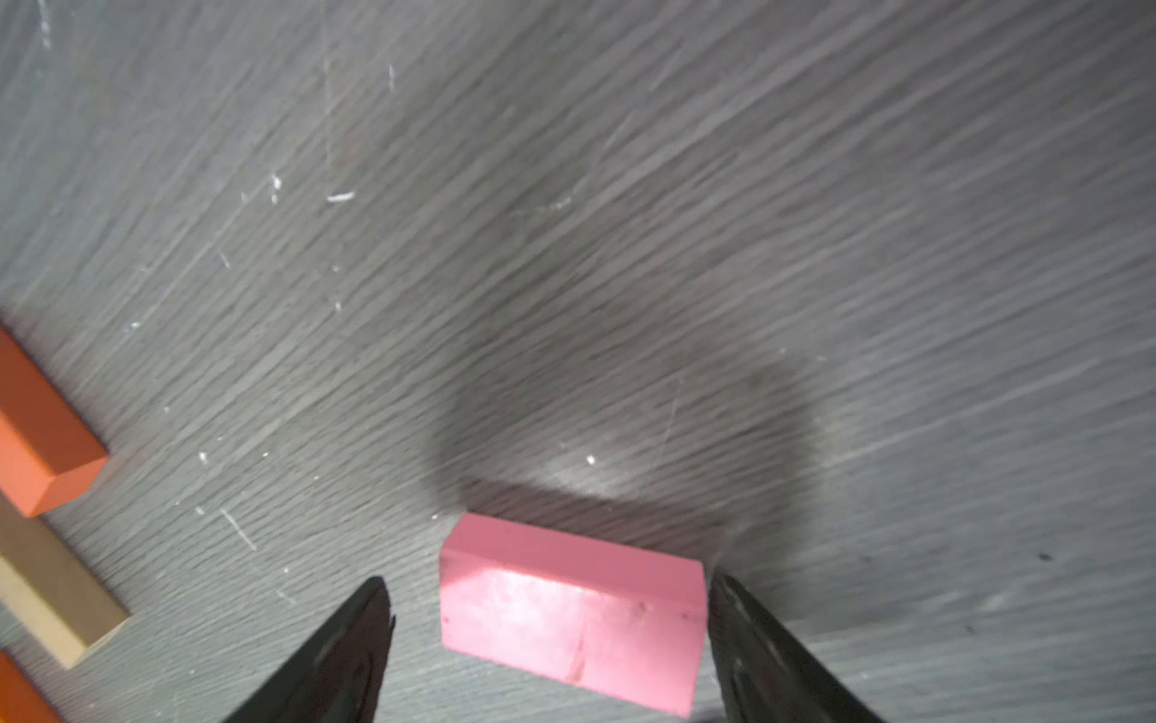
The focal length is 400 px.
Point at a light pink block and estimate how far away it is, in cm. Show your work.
Location: (584, 611)
Opposite edges: (441, 586), (704, 642)
Span in pixels = √((704 − 441)² + (642 − 586)²) = 269 px
Physical span ≈ 5.9 cm
Depth = focal length × physical span / span in pixels = 400 × 5.9 / 269 = 8.8 cm
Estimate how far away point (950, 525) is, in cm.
7.7
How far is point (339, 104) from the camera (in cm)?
8.6
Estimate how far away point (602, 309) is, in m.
0.084
